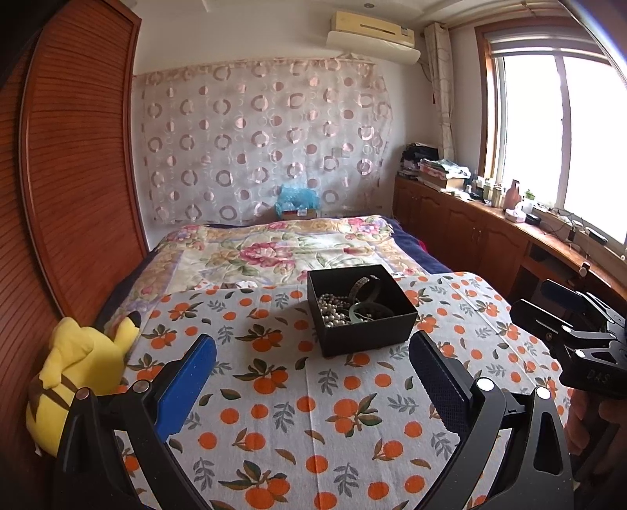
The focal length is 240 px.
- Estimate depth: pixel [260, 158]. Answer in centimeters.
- The camera is 188.1 centimeters from pixel [260, 158].
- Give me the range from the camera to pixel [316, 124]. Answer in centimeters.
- Depth: 182.6 centimeters.
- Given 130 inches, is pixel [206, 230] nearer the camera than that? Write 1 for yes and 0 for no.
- 1
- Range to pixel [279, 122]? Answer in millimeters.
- It's about 1758 millimeters away.
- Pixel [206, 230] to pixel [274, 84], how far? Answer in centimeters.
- Estimated: 136.0 centimeters.
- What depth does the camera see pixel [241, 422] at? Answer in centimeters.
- About 21.2 centimeters.
